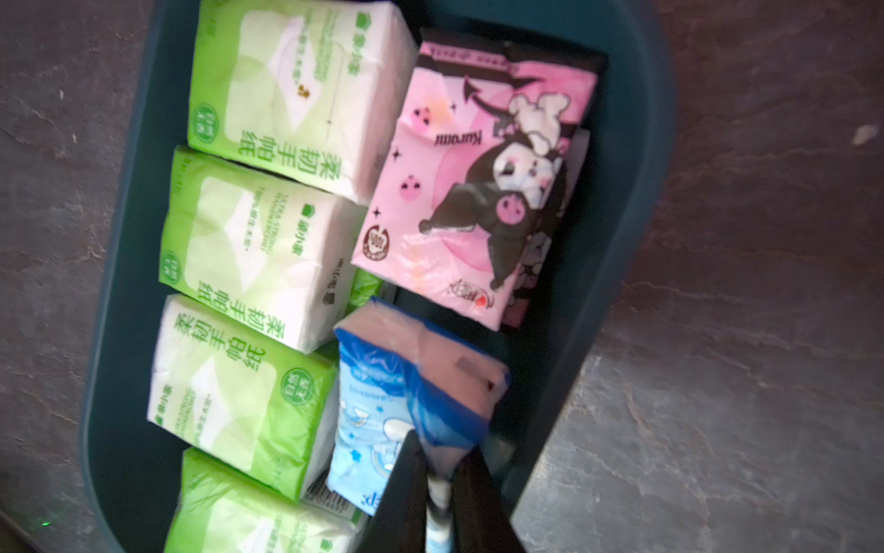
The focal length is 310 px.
Q: is the blue packet at (378, 415) sitting to the right of the fingers?
A: No
Q: Looking at the image, is the storage box at (636, 192) to the left or to the right of the gripper's fingertips?
A: Right
Q: The blue packet at (378, 415) won't move. To reach it, does the storage box at (636, 192) go up or down in the image?
A: Down
